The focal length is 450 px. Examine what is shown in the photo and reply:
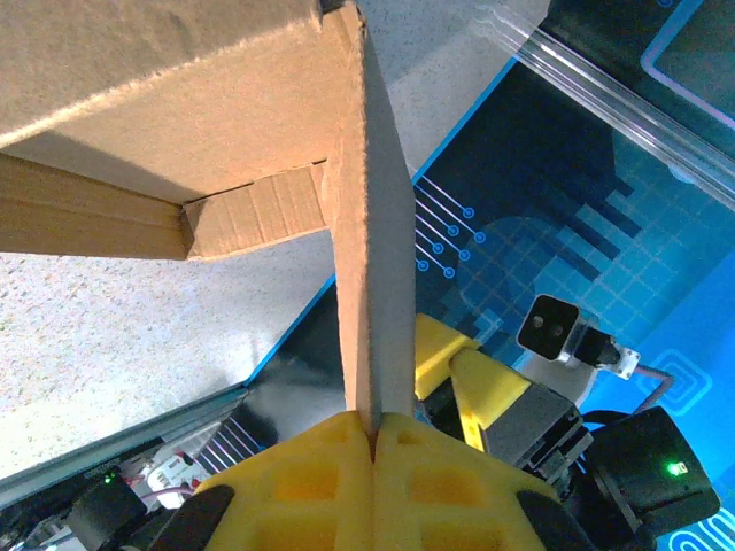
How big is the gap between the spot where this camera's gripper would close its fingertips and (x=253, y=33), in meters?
0.090

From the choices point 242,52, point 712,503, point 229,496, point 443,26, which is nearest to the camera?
point 229,496

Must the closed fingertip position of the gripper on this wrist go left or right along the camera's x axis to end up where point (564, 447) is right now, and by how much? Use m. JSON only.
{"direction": "right", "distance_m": 0.114}

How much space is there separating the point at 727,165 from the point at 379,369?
2.363 feet

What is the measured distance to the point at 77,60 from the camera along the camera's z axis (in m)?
0.099

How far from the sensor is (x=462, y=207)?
28.09 inches

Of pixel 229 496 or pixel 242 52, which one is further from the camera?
pixel 242 52

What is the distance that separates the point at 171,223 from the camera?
0.885ft

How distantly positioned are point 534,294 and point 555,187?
166mm

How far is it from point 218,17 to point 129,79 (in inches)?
0.98

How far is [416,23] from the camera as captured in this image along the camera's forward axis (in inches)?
14.16

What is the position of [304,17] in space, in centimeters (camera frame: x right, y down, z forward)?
(-1.3, -5.4, 9.3)

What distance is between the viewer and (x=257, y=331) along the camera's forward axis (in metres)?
0.596

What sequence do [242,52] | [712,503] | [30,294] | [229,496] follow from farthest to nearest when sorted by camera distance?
1. [712,503]
2. [30,294]
3. [242,52]
4. [229,496]

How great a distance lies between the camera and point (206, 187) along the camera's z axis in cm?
25.8

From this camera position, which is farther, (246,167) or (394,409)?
(246,167)

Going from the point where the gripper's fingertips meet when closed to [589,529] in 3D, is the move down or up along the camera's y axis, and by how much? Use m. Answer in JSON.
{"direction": "down", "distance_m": 0.147}

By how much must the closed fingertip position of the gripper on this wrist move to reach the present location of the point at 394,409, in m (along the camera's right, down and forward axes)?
(0.005, -0.002, 0.013)

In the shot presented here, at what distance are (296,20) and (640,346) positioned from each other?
0.709m

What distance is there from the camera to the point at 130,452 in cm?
51.5

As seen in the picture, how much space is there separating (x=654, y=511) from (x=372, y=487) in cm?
33.3

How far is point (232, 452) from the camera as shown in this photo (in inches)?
31.47

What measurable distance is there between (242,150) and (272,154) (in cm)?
1.9

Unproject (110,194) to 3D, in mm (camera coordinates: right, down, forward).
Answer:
(-124, -39, 214)

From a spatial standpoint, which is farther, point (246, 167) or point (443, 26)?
point (443, 26)

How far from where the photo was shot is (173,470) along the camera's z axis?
26.06 inches

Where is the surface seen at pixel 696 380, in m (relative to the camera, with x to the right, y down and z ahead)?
(0.467, 0.150, 0.627)
